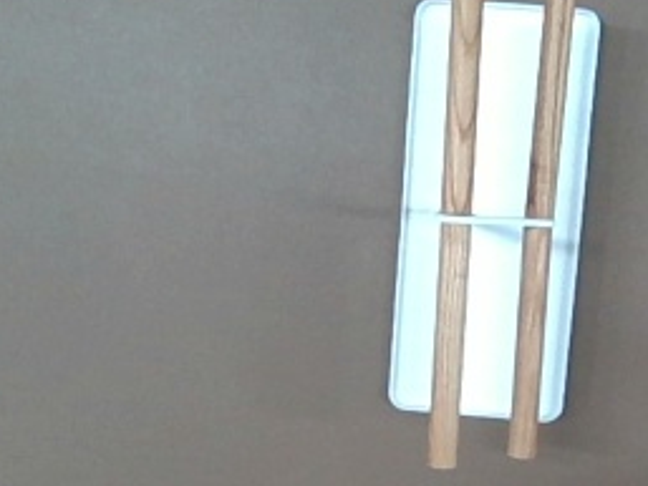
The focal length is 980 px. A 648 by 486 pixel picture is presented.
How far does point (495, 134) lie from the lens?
57.0cm

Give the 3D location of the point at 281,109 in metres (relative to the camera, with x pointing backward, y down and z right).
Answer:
(-0.598, -0.077, -0.023)

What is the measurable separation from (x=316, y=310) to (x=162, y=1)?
7.86 inches

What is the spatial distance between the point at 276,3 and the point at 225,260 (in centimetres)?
15.2

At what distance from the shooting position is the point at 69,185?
622mm

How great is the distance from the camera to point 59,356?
0.629 metres

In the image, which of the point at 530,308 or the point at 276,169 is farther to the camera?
the point at 276,169

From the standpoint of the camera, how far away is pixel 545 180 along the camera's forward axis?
1.562 ft

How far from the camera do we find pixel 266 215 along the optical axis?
602 millimetres

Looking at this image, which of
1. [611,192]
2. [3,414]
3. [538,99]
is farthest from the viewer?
[3,414]

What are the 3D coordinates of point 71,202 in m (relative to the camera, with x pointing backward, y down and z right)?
(-0.623, -0.022, -0.149)

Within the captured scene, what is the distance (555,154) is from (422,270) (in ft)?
0.406

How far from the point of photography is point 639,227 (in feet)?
1.849

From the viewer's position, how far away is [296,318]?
60.2cm

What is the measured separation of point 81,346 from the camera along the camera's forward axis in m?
0.626

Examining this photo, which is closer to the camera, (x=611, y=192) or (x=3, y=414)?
(x=611, y=192)

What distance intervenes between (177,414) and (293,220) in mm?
141

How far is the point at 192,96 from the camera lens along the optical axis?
60.7 cm

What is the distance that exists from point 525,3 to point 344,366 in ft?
0.779

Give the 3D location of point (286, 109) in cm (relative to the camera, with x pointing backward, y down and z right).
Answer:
(-59.8, -7.7, -2.0)

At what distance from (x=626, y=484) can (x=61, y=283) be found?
1.206 ft

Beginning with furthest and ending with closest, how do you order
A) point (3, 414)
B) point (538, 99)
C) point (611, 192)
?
point (3, 414) > point (611, 192) > point (538, 99)
